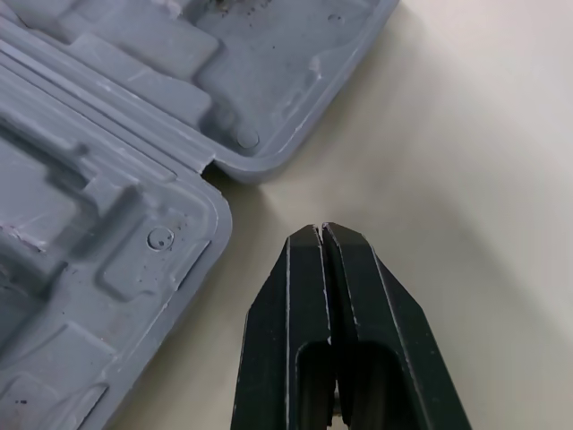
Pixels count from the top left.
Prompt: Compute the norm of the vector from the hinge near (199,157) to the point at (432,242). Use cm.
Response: Close to 8.4 centimeters.

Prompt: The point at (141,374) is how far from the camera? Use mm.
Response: I'd estimate 87 millimeters.

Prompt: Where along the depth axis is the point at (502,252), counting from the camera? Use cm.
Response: Estimated at 12.3 centimeters.

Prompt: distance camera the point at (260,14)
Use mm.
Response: It's about 148 millimeters away.

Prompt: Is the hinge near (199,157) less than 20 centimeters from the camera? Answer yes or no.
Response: Yes

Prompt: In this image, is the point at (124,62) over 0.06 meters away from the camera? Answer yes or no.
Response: Yes

